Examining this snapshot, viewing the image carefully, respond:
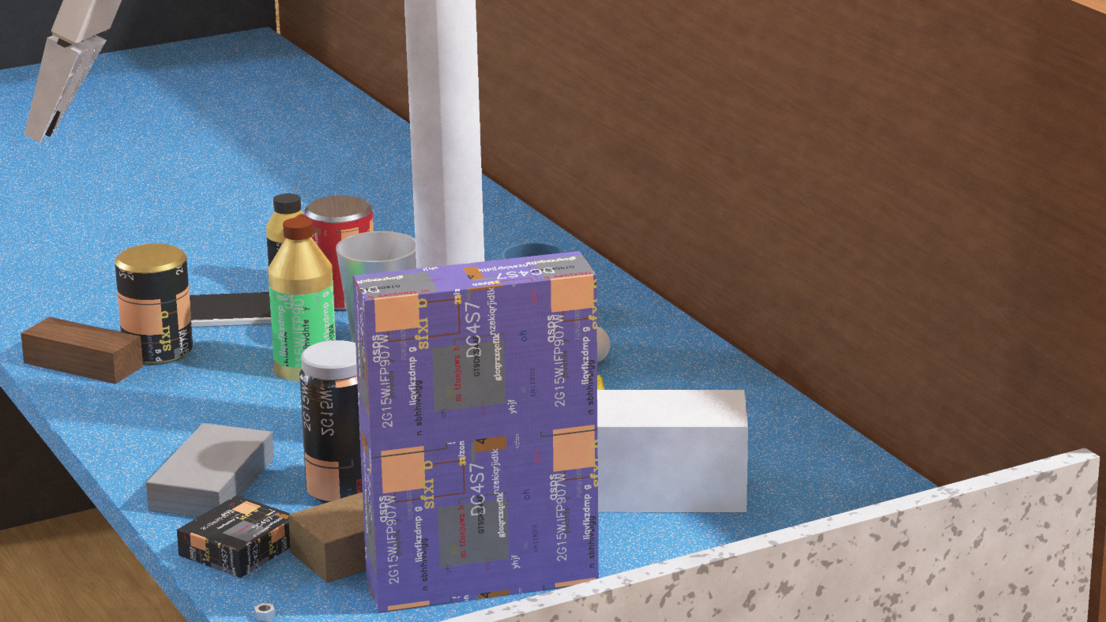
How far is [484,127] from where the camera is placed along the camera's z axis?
3.31 meters

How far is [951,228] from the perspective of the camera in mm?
2429

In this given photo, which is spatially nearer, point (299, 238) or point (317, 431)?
point (317, 431)

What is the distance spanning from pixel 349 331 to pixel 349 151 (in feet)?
1.87

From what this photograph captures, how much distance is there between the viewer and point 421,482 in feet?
7.37

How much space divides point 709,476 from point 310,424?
37.1 centimetres

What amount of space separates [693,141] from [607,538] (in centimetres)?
58.9

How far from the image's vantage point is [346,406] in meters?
2.43

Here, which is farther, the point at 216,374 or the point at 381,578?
the point at 216,374

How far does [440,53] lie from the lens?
2.40 m

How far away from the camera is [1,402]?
386.6cm

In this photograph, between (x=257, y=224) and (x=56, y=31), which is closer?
(x=56, y=31)

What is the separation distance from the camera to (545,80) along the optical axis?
3126 mm

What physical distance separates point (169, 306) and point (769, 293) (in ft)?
2.04

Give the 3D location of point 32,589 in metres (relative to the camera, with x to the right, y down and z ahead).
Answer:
(-0.741, 0.397, 3.772)

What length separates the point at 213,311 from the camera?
2.87 m

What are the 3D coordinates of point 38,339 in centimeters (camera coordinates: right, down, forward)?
(-53.5, 2.9, 275.2)

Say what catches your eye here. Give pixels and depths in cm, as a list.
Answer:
- bottle (299,297): 268.7 cm
- box (478,429): 223.9 cm
